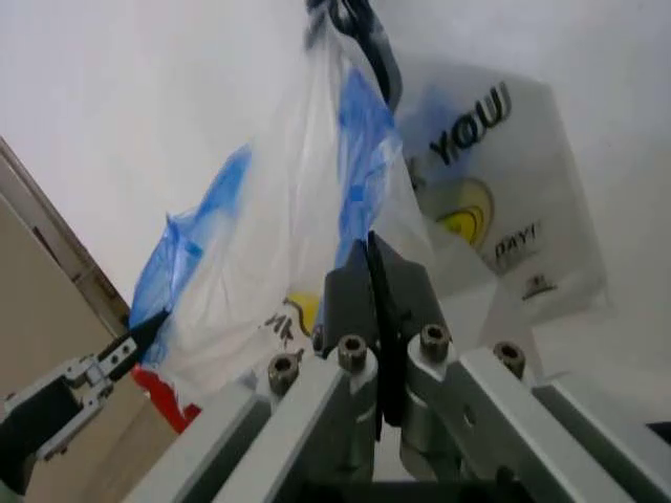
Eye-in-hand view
I need to know which of point 33,353 and point 431,90 is farther from the camera.
Point 33,353
Estimate how far from the lens point 61,67 is. Roughly is fine.
576 millimeters
So how far away from us is point 116,257 in this picture? Roughly is fine.
763 millimeters
dist point 61,67 to point 116,257? Roughly is fine.
309 millimeters
Say whether point 44,339 is located less than 700 millimeters from the camera that shot this.
No
What depth does the camera see point 611,327 at? Roughly is fine.
440 millimeters
How far away from the viewer does point 497,99 sit? Roughly is fine.
376 millimeters
Checking: how far is point 44,339 from point 33,353? Roughly is fine.
72 millimeters
